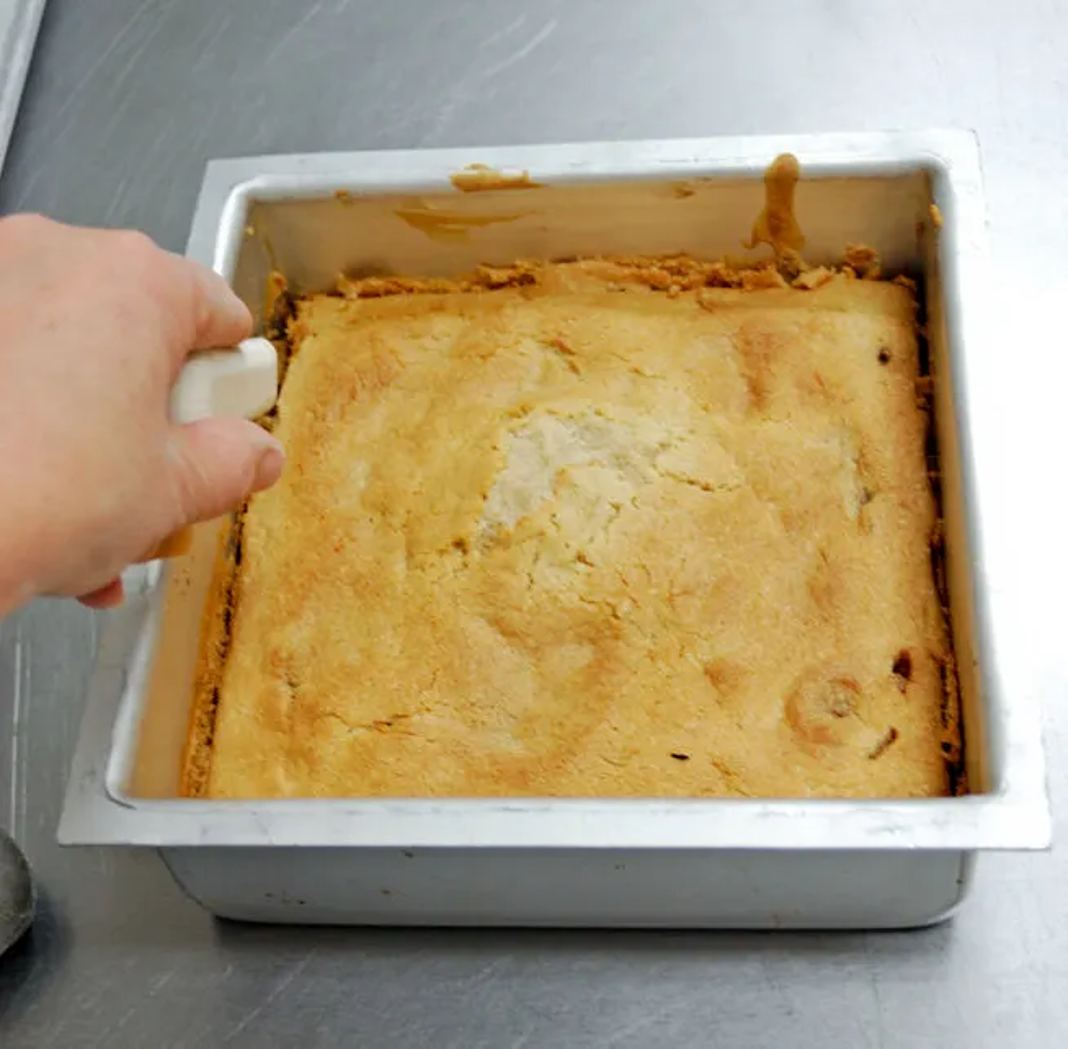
0.1 m of clearance, enough for the baked cake? Reply YES or NO.
Answer:
NO
